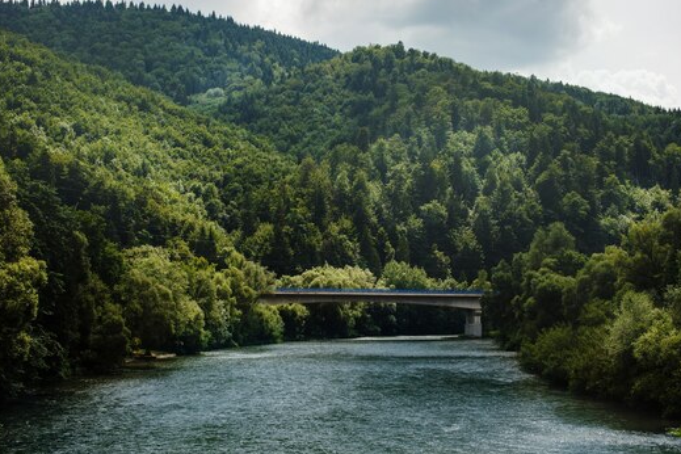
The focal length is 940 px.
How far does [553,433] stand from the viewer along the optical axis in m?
60.3

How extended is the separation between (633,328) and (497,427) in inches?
567

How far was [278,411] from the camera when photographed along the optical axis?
7241cm

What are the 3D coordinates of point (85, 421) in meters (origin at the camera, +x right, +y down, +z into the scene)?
(-17.16, 13.13, 63.93)

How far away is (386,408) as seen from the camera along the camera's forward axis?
74382 millimetres

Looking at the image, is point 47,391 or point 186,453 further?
point 47,391

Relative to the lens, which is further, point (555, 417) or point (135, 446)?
point (555, 417)

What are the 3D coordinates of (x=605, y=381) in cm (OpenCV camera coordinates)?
(2130, 1239, 7501)

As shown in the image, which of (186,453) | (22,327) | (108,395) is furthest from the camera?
(108,395)

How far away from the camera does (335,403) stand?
254 feet

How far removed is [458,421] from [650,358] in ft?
46.7

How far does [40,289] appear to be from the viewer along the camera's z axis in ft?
257

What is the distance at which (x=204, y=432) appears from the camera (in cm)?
6181

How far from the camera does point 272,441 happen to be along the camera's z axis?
59.2 meters

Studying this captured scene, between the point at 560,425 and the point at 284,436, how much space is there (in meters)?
18.7

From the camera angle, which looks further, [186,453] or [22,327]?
[22,327]

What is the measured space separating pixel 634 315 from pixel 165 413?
3616cm

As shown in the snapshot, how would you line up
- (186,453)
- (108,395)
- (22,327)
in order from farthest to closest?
1. (108,395)
2. (22,327)
3. (186,453)

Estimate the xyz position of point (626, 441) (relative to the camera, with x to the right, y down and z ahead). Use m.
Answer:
(17.31, 12.98, 56.52)

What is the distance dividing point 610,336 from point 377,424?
20.3 m

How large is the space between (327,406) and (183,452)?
22.2m

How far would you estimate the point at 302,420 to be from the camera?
68.0 metres

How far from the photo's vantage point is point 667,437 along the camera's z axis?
57.6m
